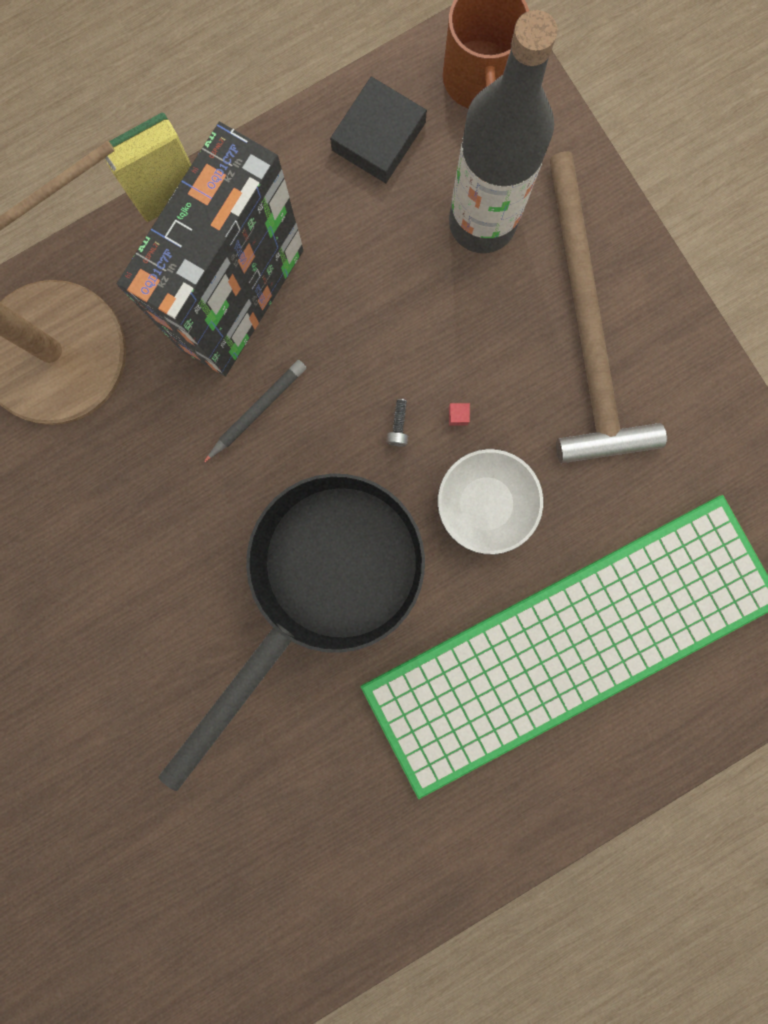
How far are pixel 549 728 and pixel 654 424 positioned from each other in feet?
1.109

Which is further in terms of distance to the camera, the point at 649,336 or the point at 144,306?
the point at 649,336

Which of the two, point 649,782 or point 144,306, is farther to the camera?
point 649,782

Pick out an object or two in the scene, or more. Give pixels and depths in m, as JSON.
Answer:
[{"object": "hammer", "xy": [592, 336], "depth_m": 0.808}, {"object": "box", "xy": [217, 250], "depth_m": 0.637}]

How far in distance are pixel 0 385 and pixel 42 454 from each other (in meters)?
0.085

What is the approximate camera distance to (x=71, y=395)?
0.817 meters

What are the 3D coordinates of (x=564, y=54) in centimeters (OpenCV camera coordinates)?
(43.0, -109.0, 181.7)

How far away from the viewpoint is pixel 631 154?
1800mm

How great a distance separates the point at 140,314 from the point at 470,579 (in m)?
0.462

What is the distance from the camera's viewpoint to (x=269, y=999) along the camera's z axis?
788mm

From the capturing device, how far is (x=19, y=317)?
2.389 ft

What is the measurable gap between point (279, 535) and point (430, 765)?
288mm

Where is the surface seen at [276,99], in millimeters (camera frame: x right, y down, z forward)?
(-256, -981, 1812)

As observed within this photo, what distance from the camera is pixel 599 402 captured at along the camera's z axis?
80.5 centimetres

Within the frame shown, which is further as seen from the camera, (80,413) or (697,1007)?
(697,1007)

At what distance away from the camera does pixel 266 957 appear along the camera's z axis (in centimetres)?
79.1

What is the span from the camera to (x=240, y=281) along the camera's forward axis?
28.33 inches

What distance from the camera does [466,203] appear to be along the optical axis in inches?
29.51
